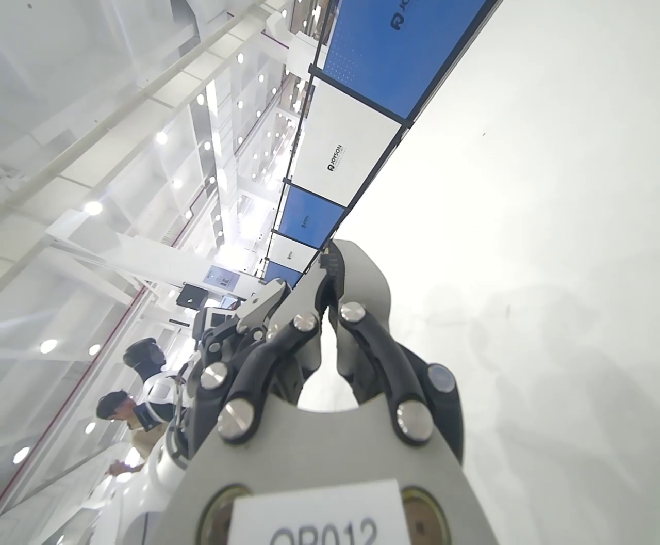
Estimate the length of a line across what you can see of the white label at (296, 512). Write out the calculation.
Physical size: about 3.3 cm
Edges: (232, 512), (403, 512)
Apparent size = 403 - 232 = 171 px
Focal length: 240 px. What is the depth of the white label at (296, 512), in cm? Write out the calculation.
Distance from the camera = focal length * physical size / apparent size = 240 * 3.3 / 171 = 4.6 cm
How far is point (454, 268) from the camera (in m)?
0.194
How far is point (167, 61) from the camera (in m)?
4.410
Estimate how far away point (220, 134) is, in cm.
564.5
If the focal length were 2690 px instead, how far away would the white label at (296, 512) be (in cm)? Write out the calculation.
Distance from the camera = focal length * physical size / apparent size = 2690 * 3.3 / 171 = 51.9 cm
